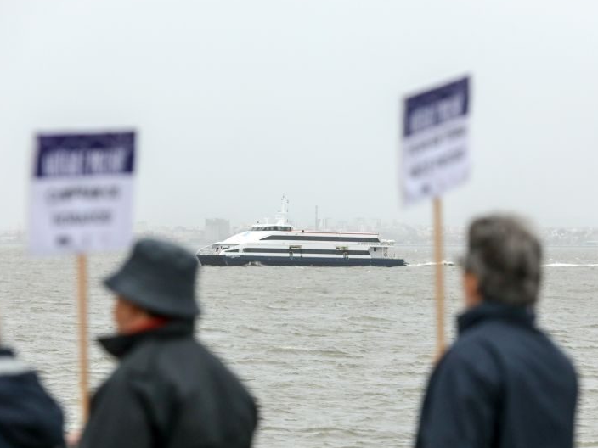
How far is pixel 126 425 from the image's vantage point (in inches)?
244

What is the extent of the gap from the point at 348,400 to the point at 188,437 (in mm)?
30653

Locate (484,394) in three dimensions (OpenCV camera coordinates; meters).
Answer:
(0.46, 0.43, 6.02)

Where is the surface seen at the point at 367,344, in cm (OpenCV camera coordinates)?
(163, 289, 5750)

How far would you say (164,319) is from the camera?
6676mm

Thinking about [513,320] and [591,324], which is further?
[591,324]

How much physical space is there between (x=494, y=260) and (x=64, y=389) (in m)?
30.0

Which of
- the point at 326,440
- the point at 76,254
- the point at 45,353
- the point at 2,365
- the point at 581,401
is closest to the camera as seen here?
the point at 2,365

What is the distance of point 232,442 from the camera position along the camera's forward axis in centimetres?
667

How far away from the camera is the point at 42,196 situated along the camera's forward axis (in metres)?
7.36

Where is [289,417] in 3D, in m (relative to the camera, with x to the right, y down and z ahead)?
(-0.13, 2.64, 32.95)

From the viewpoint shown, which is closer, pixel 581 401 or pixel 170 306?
pixel 170 306

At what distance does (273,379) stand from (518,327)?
1399 inches

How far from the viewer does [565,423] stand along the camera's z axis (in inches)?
251

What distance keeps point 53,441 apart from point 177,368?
0.52m

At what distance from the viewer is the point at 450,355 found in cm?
610

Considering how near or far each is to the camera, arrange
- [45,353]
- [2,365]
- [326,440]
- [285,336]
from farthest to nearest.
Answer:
[285,336]
[45,353]
[326,440]
[2,365]

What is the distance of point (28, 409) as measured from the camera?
5923 mm

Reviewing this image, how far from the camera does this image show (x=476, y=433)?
5.99 meters

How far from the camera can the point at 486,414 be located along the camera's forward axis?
6024 mm

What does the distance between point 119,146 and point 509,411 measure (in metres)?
1.78

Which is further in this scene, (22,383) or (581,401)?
(581,401)

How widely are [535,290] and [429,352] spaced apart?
47933 mm
